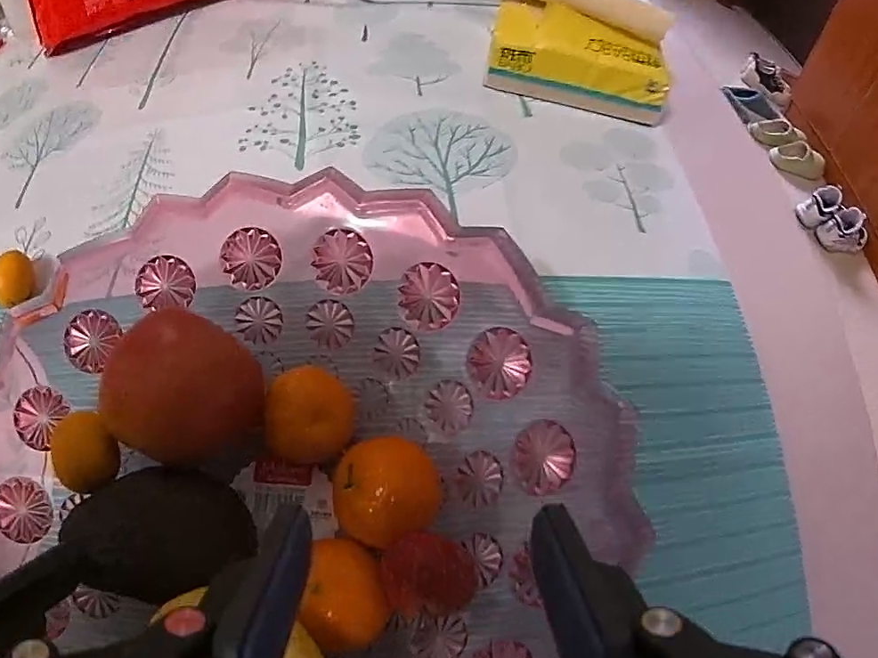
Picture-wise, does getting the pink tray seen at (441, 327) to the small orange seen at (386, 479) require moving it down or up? Down.
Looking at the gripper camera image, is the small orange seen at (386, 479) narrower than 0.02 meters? Nope.
